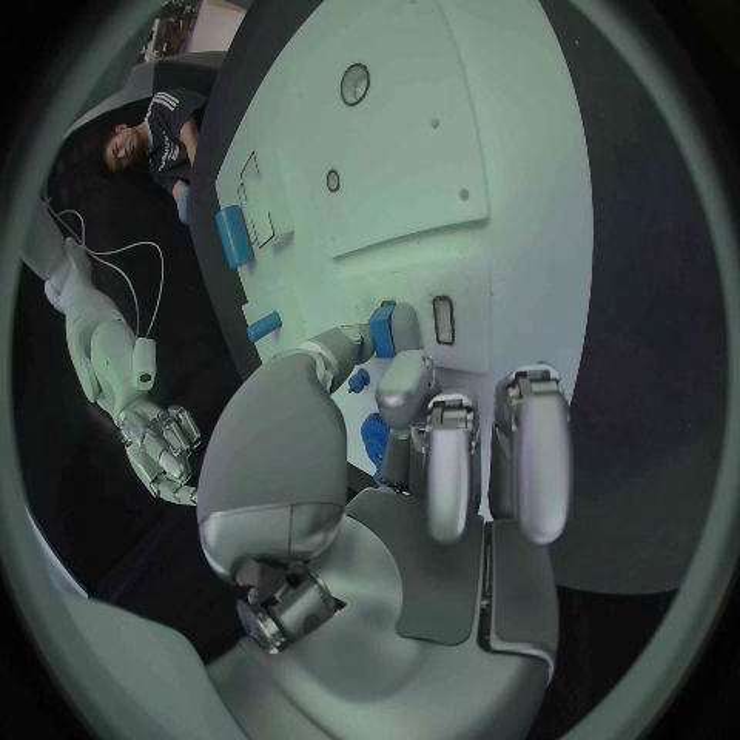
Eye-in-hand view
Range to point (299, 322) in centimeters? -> 21.8
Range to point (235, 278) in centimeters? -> 30.9
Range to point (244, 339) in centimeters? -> 40.2
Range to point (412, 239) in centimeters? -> 11.5
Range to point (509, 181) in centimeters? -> 7.1
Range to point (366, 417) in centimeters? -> 22.7
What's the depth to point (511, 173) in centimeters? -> 6.9
